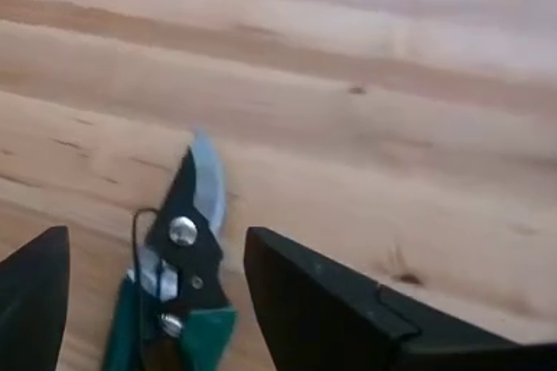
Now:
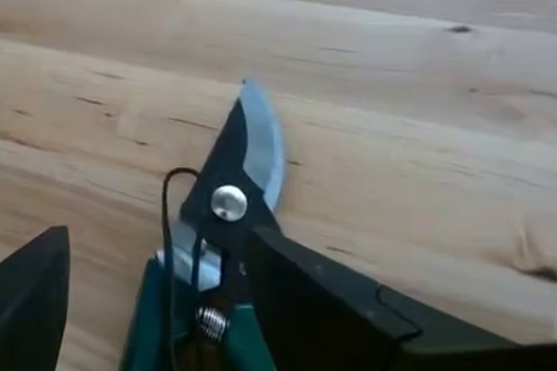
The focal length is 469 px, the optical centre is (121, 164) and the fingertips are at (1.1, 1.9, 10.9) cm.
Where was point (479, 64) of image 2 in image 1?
[370, 119]
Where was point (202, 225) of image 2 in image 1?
[162, 249]
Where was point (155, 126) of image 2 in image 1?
[121, 166]
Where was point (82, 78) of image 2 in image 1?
[59, 123]
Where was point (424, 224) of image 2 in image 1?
[326, 242]
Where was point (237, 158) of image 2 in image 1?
[188, 194]
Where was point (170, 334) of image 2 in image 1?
[140, 335]
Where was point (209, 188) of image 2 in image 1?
[168, 219]
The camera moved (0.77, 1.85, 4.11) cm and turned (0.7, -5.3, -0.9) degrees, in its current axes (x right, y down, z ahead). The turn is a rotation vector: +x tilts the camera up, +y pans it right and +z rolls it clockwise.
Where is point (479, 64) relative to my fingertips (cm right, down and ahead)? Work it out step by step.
Same point in image 1: (370, 119)
Lens distortion: small
With the camera's turn undone = (370, 119) rotated by (-0.7, 5.3, 0.9) degrees = (429, 127)
Shift in y = 127 - 64 = 63 px
Pixels from centre = 127 - 164 = -37 px
Depth = (focal length * move down - pixels from centre * move ahead) / shift = (469 * 1.85 - (-37) * 4.11) / 63 = (867.65 - (-152.07)) / 63 = 1019.72 / 63 = 16.2 cm
Right of the camera = (x - centre x) * depth / focal length = (479 - 121) * 16.2 / 469 = 12.4 cm
Down from the camera = (y - centre y) * depth / focal length = (64 - 164) * 16.2 / 469 = -3.5 cm
Offset = (right, down, depth) - fingertips = (12.4, -3.5, 16.2) - (1.1, 1.9, 10.9) = (11.3, -5.4, 5.3) cm
Is that point where the fingertips would close? no
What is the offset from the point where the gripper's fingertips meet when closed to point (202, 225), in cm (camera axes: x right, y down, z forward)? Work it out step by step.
Same point in image 1: (162, 249)
Lens distortion: small
With the camera's turn undone = (162, 249) rotated by (-0.7, 5.3, 0.9) degrees = (205, 257)
Shift in y = 257 - 225 = 32 px
Pixels from centre = 257 - 164 = 93 px
Depth = (focal length * move down - pixels from centre * move ahead) / shift = (469 * 1.85 - 93 * 4.11) / 32 = (867.65 - 382.23) / 32 = 485.42 / 32 = 15.2 cm
Right of the camera = (x - centre x) * depth / focal length = (202 - 121) * 15.2 / 469 = 2.6 cm
Down from the camera = (y - centre y) * depth / focal length = (225 - 164) * 15.2 / 469 = 2.0 cm
Offset = (right, down, depth) - fingertips = (2.6, 2.0, 15.2) - (1.1, 1.9, 10.9) = (1.5, 0.1, 4.3) cm
Is that point where the fingertips would close? no
